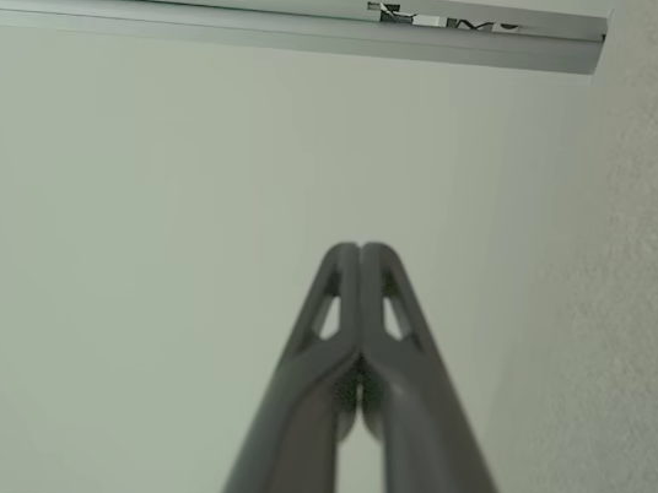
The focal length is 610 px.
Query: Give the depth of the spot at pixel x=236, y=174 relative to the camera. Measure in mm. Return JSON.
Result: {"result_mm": 756}
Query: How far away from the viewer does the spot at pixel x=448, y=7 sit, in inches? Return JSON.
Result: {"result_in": 24.9}
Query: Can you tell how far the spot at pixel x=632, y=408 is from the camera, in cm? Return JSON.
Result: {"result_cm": 27.5}
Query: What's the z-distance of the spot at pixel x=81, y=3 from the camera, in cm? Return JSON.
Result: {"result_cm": 64.8}
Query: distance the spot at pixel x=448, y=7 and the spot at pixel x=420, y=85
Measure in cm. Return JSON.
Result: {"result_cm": 9.0}
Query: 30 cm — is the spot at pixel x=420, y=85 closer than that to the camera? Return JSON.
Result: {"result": false}
